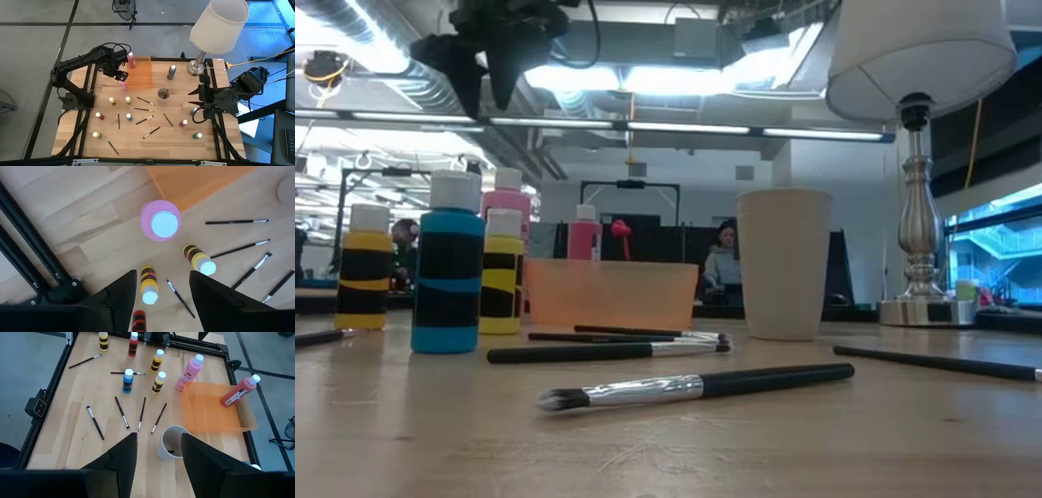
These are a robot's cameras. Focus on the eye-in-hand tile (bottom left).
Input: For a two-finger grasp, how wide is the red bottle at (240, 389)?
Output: It's about 4.9 centimeters across.
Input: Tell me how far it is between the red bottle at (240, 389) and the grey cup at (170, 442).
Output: It's about 32.4 centimeters.
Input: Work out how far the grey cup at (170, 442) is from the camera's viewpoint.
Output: The depth is 48.1 centimeters.
